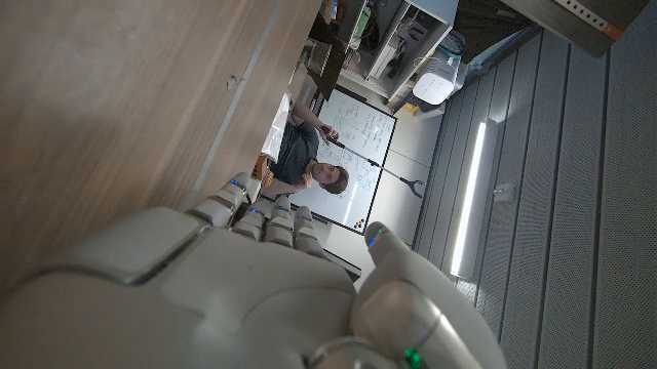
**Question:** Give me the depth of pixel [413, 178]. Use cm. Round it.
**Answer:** 263

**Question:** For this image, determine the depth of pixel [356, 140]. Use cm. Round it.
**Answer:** 228

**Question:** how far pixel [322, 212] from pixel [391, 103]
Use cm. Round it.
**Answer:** 145

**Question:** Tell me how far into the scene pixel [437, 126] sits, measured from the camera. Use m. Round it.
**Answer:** 2.79

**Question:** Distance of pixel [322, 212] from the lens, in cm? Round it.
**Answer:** 210

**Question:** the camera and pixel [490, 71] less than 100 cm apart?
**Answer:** no

